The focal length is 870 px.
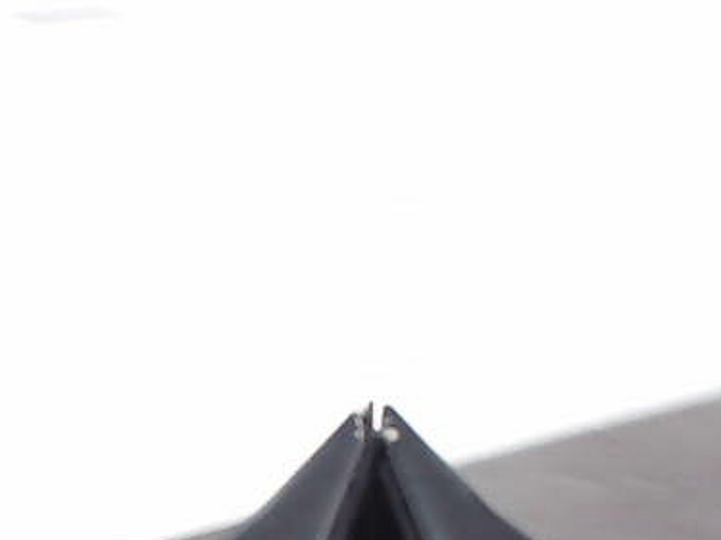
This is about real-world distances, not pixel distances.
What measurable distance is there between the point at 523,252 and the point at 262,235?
26.0cm

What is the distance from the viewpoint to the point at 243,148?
75.1 cm

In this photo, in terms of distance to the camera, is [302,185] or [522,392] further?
[522,392]

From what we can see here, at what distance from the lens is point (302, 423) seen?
823mm

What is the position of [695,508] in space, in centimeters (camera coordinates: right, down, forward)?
(29.2, 20.9, 76.5)

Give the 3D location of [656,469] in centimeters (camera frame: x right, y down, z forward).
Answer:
(28.2, 19.1, 83.3)

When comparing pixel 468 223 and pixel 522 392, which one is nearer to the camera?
pixel 468 223

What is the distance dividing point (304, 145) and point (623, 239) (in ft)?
1.14

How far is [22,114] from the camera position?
2.286 feet

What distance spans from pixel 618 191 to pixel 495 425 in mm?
267

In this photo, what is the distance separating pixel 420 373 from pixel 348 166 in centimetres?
21.7

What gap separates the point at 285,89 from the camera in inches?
29.54

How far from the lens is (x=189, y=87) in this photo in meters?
0.73

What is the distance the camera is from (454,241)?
0.83 metres

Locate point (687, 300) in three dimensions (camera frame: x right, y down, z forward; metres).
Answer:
(0.348, 0.033, 0.928)

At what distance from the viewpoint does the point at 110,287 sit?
0.74m

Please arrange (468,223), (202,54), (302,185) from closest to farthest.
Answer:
(202,54)
(302,185)
(468,223)

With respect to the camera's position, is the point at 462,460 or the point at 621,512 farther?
the point at 462,460

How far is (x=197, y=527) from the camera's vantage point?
81.4 cm

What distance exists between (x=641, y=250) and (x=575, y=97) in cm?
17.9

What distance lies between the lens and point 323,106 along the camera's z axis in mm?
763

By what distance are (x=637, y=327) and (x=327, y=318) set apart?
1.115 ft

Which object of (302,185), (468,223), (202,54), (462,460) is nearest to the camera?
(202,54)
